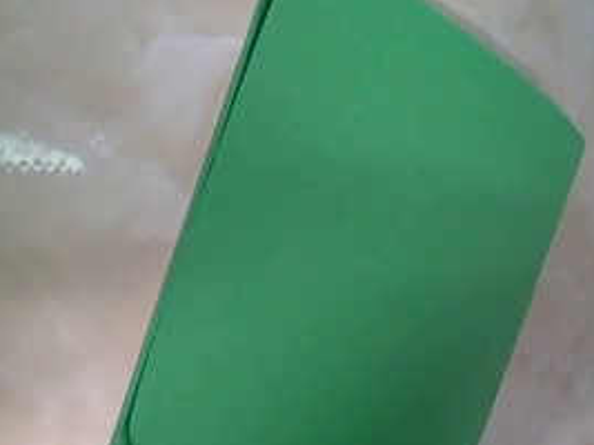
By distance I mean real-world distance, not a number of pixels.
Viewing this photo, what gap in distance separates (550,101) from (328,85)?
7.1 centimetres

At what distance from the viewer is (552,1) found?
190 mm

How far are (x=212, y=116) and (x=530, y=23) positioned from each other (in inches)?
3.34

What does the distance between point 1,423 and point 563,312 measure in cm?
14.9

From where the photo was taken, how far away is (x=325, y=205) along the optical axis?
0.151m

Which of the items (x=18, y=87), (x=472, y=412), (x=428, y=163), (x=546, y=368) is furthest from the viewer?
(x=546, y=368)

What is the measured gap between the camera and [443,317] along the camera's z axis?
181 mm

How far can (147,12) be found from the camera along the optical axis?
121 mm

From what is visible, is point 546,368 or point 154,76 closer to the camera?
point 154,76

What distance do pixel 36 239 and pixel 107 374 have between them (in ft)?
0.077

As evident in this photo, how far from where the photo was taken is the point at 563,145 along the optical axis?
0.203 meters

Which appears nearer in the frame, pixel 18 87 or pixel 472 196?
pixel 18 87

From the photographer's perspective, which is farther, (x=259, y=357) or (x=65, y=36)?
(x=259, y=357)

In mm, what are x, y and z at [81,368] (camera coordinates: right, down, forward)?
(-30, 20, 121)

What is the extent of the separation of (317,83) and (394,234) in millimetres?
35

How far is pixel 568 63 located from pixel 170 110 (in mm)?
109

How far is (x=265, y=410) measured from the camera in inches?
5.84

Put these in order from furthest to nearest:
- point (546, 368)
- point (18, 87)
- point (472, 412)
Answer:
point (546, 368) → point (472, 412) → point (18, 87)

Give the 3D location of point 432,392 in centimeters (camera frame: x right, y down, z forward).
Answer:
(2.9, 3.6, 18.3)

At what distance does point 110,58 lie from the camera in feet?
0.385

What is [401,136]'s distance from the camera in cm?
16.2

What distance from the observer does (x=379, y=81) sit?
0.155 metres

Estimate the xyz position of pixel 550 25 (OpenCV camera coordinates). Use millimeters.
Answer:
(53, -41, 191)
